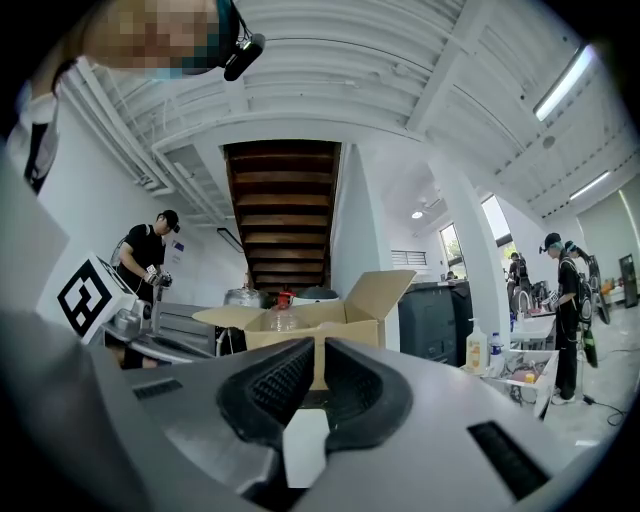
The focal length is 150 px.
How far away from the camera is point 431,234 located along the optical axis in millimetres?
3188

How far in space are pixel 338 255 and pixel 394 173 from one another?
1323mm

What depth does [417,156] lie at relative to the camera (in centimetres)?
128.3

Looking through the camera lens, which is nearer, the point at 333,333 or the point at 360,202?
the point at 333,333

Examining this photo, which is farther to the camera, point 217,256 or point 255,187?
point 217,256

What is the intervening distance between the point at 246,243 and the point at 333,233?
1.329 metres

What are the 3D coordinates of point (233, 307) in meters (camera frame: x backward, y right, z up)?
(-0.835, -0.533, -0.295)

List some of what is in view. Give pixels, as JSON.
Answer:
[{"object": "cardboard box", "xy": [336, 323]}]

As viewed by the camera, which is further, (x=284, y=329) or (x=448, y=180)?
(x=448, y=180)

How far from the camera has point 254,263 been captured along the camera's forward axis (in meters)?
2.317

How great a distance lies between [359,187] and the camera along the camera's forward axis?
4.005 feet

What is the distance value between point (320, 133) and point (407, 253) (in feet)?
9.315

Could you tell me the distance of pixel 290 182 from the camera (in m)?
1.541

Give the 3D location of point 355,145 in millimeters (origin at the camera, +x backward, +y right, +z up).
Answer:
(-1263, 351, 1131)

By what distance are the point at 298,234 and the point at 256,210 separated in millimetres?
637

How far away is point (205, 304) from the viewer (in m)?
2.409

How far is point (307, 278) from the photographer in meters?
2.567

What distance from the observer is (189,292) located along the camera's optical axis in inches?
84.31
